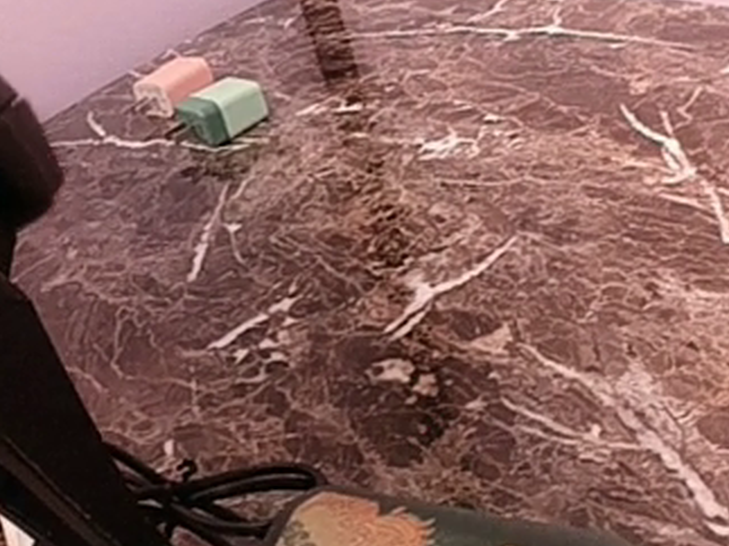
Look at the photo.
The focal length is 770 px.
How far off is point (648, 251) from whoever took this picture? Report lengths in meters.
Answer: 0.280 m
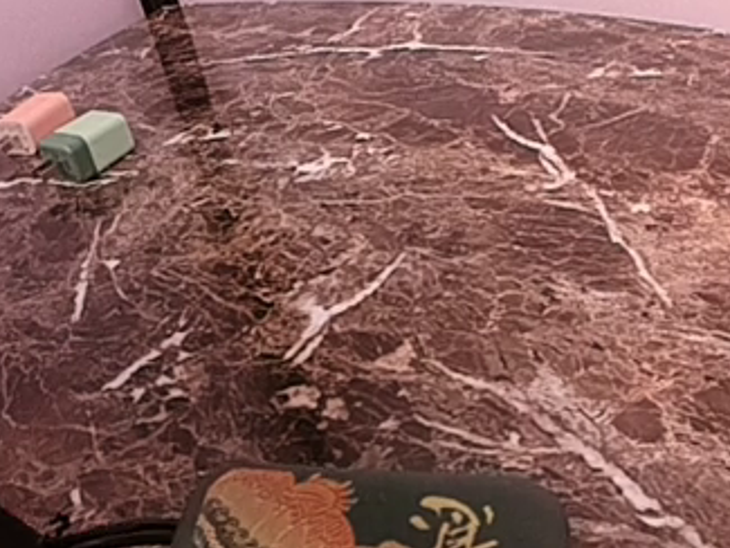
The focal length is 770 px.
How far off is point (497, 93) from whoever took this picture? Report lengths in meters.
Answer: 0.416 m
